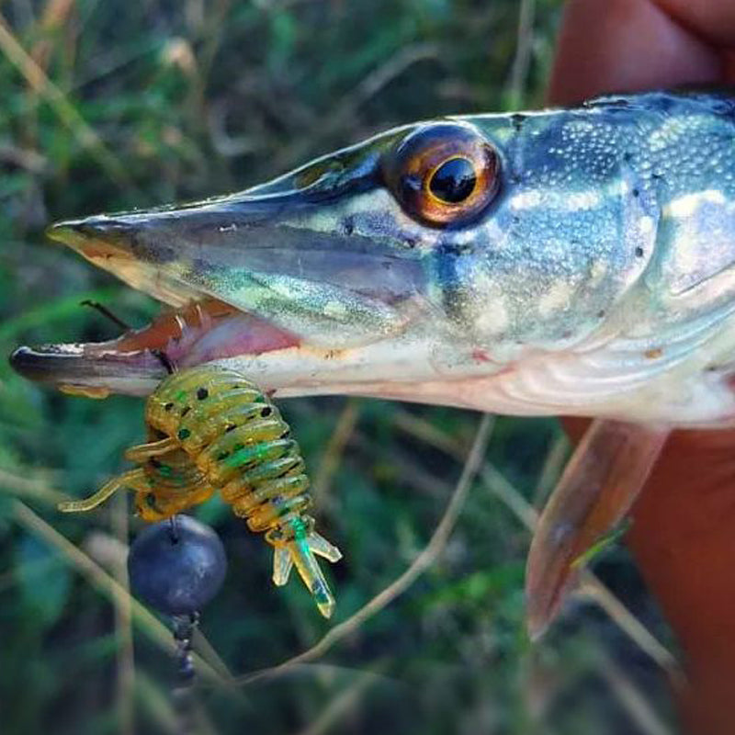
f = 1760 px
* **the soft plastic lure seen at 230,464 z distance from camera:** 222mm
* **the dry grass blade seen at 408,574 z distance from camera:** 288mm
* **the round weight seen at 176,565 z distance from camera:** 229mm
* **the spot at 542,363 z distance from camera:** 263mm
